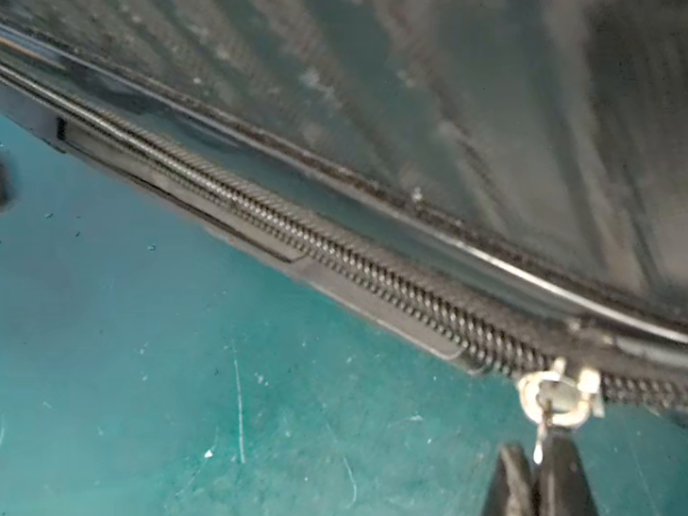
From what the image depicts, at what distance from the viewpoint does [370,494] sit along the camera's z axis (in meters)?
0.24

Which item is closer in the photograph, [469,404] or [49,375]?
[469,404]

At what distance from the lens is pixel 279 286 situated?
0.29 metres

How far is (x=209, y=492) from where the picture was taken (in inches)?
10.46

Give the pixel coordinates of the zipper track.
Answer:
(360, 260)

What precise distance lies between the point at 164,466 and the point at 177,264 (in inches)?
3.09

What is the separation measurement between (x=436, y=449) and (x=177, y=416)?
0.353 ft

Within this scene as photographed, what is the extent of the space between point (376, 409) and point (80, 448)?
124mm

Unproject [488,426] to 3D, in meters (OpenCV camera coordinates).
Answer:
(0.051, 0.053, 0.223)

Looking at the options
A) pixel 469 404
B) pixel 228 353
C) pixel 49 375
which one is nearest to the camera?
pixel 469 404

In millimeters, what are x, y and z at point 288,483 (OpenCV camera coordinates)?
(-15, 72, 252)

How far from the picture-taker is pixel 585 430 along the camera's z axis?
0.681 ft

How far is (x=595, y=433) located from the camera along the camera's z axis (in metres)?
0.21

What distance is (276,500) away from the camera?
0.828 ft

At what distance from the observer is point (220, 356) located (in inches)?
11.28

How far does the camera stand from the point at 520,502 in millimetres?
90

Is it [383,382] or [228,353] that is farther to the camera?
[228,353]

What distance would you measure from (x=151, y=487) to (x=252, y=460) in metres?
0.04
